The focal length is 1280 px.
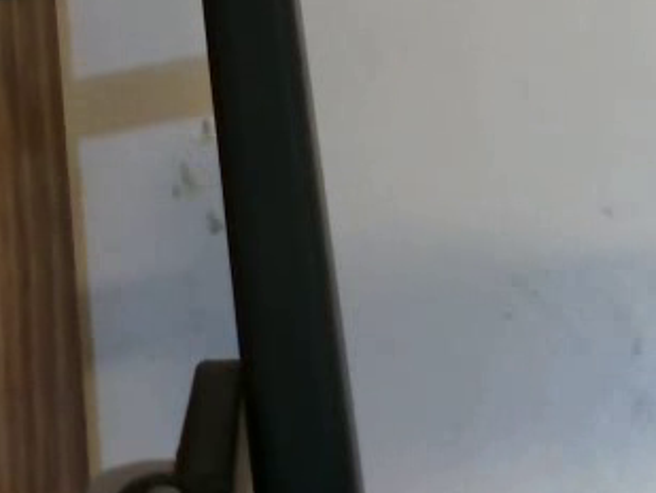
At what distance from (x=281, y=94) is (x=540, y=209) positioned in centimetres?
8.7

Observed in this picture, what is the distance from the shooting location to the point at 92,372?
0.261m

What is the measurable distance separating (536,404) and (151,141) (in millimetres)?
96

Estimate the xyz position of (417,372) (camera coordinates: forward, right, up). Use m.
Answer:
(0.250, 0.017, -0.024)

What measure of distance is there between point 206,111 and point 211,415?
4.77 inches

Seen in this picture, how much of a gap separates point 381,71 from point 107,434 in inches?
3.64

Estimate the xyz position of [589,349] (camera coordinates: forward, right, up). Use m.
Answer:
(0.246, 0.049, -0.019)

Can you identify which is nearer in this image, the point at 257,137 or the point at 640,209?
the point at 257,137

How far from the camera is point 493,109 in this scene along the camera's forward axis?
0.853ft

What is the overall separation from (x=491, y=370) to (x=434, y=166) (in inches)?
1.67

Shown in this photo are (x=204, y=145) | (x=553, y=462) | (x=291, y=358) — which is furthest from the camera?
(x=204, y=145)

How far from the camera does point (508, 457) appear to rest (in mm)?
244

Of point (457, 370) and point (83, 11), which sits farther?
point (83, 11)

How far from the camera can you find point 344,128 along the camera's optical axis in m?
0.264

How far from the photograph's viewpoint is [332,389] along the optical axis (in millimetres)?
171

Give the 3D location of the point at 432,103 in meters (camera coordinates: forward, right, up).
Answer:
(0.262, 0.021, 0.029)

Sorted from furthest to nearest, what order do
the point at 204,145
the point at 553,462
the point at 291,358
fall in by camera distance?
the point at 204,145 → the point at 553,462 → the point at 291,358

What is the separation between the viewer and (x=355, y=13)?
270 mm

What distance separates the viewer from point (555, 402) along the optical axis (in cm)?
24.5

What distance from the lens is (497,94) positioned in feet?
0.855

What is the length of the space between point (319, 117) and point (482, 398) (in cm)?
6.6

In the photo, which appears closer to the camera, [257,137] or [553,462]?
[257,137]

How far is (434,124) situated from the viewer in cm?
26.1
